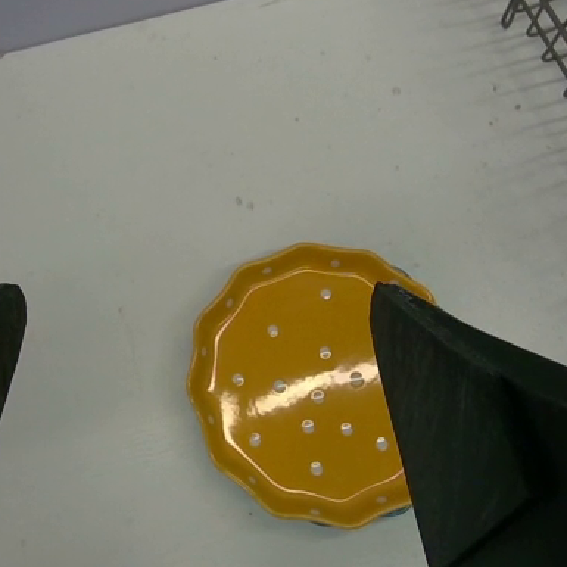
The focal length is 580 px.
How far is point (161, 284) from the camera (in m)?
0.479
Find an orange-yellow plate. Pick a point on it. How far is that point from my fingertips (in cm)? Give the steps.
Where the fingertips would meet: pixel (194, 296), depth ≈ 14.9 cm
Orange-yellow plate: pixel (283, 383), depth ≈ 40.4 cm
Ahead = object depth − fingertip depth = 40.4 − 14.9 = 25.5 cm
Right of the fingertips ≈ 5.2 cm
Down from the fingertips ≈ 9.0 cm
Distance = √(ahead² + right² + down²) = √(25.5² + 5.2² + 9.0²) = 27.5 cm
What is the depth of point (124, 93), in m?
0.561
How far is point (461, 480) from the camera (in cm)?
9.5
